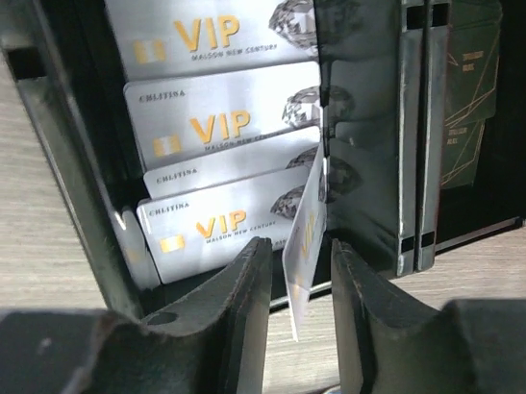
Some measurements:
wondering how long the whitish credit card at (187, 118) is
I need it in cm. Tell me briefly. Maybe 8.7 cm.
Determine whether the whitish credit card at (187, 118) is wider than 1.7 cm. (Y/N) Y
